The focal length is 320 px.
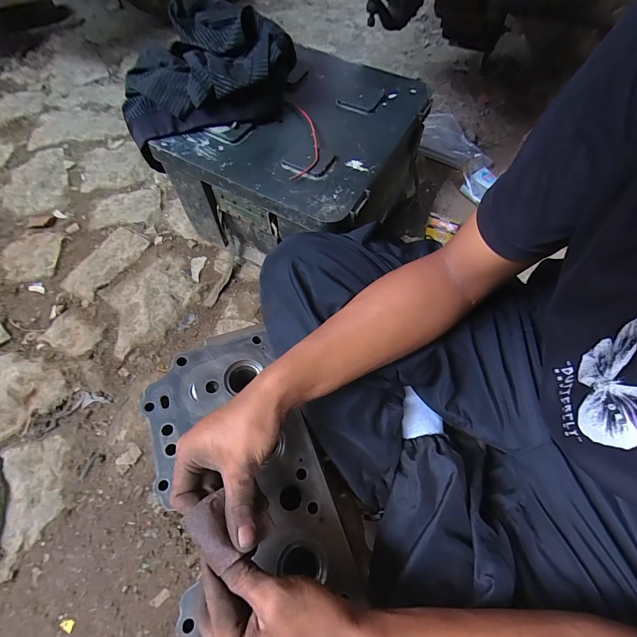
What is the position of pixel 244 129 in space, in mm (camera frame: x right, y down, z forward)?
(-119, -303, 512)

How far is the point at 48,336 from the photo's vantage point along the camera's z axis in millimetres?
590

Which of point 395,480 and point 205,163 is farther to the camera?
point 205,163

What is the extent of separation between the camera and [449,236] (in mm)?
681

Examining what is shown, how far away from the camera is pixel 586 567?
0.31 meters

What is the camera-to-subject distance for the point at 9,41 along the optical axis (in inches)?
41.31

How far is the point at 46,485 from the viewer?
1.530 feet

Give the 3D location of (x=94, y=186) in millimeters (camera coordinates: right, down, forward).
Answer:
(-540, -318, 772)

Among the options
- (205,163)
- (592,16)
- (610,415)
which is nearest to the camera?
(610,415)

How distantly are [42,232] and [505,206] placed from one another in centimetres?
88.4

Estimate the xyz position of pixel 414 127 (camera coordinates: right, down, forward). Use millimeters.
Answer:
(163, -324, 542)

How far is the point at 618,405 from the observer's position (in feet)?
0.79

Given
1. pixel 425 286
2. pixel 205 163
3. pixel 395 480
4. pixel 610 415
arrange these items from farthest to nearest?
pixel 205 163 → pixel 395 480 → pixel 425 286 → pixel 610 415

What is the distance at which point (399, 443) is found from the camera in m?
0.39

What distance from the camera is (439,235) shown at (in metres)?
0.68

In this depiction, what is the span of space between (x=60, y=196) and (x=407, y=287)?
854mm

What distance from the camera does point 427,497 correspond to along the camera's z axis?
354 mm

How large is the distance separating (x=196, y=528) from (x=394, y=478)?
0.771 ft

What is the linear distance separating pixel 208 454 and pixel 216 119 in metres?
0.48

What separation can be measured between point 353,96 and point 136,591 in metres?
0.80

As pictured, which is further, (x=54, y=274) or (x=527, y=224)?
(x=54, y=274)

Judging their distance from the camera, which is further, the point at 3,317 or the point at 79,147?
the point at 79,147

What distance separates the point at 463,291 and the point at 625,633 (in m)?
0.30
